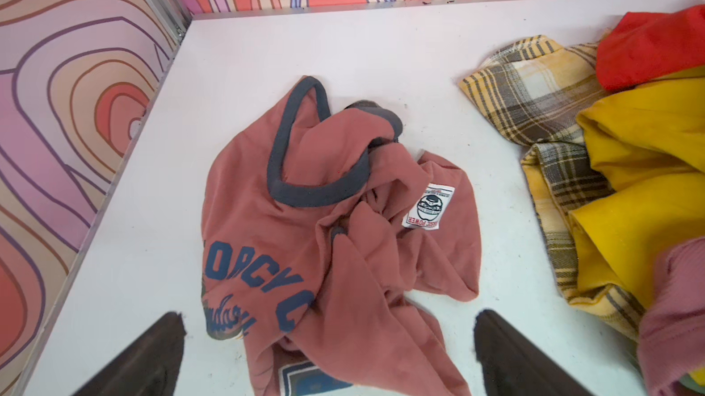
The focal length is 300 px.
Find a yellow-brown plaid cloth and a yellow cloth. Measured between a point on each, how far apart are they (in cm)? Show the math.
Yellow-brown plaid cloth: pixel (535, 83), depth ~ 31.8 cm
Yellow cloth: pixel (669, 133), depth ~ 20.4 cm
Offset in the image plane ~ 6.1 cm
Depth offset = 31.8 - 20.4 = 11.4 cm
Distance = sqrt(offset in the image plane**2 + depth offset**2) = sqrt(6.1**2 + 11.4**2) = 12.9 cm
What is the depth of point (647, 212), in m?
0.202
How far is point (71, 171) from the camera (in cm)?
36.8
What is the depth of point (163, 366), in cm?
8.6
